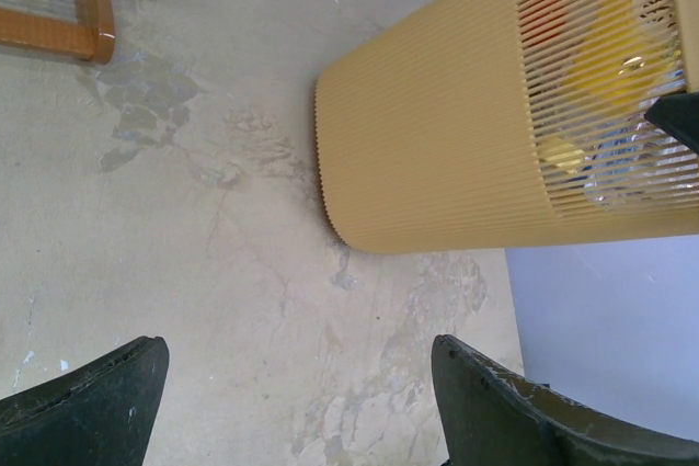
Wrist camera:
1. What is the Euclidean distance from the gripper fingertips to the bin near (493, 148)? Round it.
0.26 metres
